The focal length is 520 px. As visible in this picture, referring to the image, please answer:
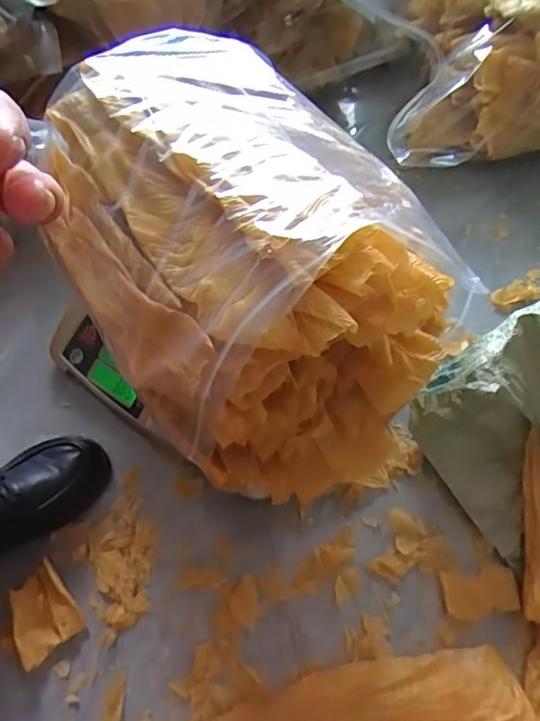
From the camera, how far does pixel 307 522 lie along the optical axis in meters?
0.589

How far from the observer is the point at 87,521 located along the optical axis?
592 millimetres

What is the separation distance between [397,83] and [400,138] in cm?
28.4

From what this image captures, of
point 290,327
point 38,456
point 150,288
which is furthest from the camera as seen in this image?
point 38,456

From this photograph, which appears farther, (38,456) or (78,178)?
(38,456)

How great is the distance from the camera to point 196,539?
0.585 m

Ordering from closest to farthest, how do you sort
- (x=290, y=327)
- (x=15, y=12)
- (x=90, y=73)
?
(x=290, y=327) < (x=90, y=73) < (x=15, y=12)

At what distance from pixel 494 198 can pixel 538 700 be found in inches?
25.24

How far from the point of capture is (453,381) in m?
0.548

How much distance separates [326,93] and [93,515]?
759 millimetres

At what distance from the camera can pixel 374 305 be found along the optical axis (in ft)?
1.222

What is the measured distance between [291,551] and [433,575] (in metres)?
0.148

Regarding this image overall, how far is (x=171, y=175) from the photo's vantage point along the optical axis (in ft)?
1.304

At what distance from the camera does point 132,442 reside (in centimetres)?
64.1

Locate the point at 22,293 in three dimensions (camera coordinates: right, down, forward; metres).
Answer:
(-0.345, -0.093, 0.711)

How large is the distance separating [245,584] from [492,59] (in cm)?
74.6

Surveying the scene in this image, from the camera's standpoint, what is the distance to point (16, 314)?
2.310 feet

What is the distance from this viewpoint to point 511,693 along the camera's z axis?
495 mm

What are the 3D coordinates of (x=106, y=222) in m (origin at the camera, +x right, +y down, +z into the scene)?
(-0.142, -0.120, 0.440)

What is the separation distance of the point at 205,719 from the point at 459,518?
32.6 centimetres

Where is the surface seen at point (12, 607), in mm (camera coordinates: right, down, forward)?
(-261, 249, 537)

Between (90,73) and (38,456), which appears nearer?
(90,73)

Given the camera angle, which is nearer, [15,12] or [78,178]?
[78,178]
